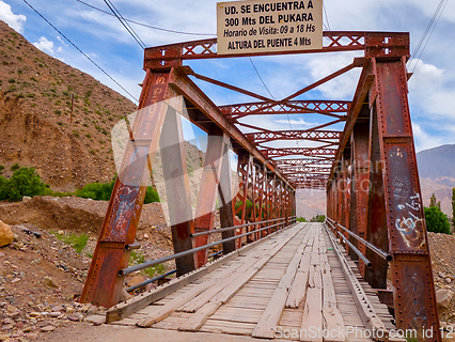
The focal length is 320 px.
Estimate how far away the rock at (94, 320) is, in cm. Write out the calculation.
Opposite edges: (85, 319), (105, 317)
Actual size ≈ 23.4 cm
Size in the image = √((105 - 85)² + (319 - 317)²) = 20 px
Distance from the camera = focal length × actual size / size in the image = 320 × 23.4 / 20 = 374.4 cm
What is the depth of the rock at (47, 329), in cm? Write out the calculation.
Opposite edges: (40, 329), (55, 327)
Actual size ≈ 16.3 cm
Size in the image = √((55 - 40)² + (329 - 327)²) = 15 px
Distance from the camera = focal length × actual size / size in the image = 320 × 16.3 / 15 = 347.7 cm
